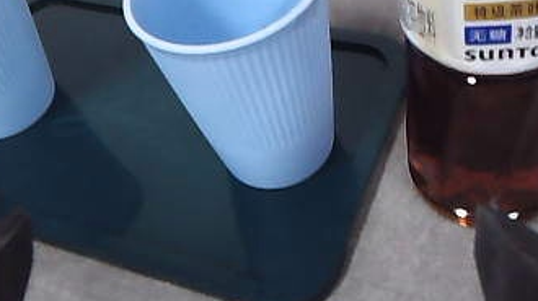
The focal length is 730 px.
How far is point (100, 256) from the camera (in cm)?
33.5
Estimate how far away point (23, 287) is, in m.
0.12
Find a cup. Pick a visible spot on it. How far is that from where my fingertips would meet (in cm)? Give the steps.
Where the fingertips would meet: at (258, 232), depth ~ 12.3 cm
Cup: at (227, 8), depth ~ 33.6 cm
Forward = object depth - fingertip depth = 33.6 - 12.3 = 21.3 cm
Right of the fingertips ~ -1.3 cm
Down from the fingertips ~ -5.2 cm
Total distance = sqrt(forward**2 + right**2 + down**2) = sqrt(21.3**2 + (-1.3)**2 + (-5.2)**2) = 22.0 cm
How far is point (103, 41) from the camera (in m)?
0.44
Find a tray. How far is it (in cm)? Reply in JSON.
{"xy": [118, 179], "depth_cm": 36.5}
